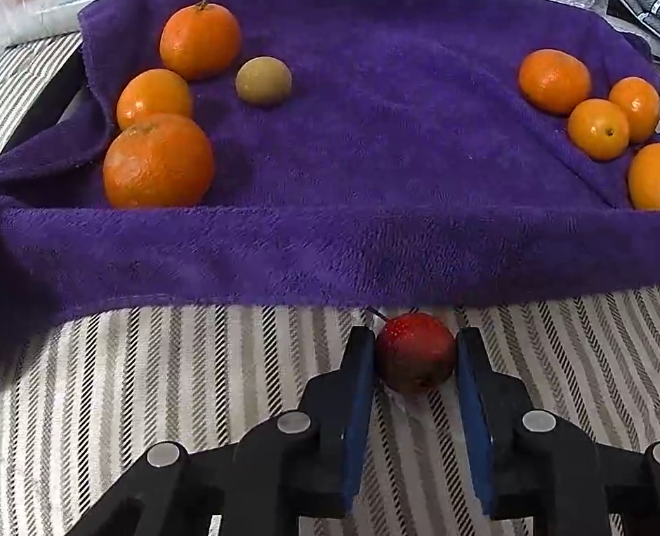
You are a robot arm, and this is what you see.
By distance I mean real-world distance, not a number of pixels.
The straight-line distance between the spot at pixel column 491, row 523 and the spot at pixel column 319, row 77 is 202 millimeters.
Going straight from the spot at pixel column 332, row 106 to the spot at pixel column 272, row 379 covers 125 millimeters.
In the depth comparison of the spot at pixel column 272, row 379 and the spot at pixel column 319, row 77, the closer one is the spot at pixel column 272, row 379.
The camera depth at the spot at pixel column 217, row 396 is 123 millimeters.
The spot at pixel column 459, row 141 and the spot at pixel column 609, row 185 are 73 millimeters apart.
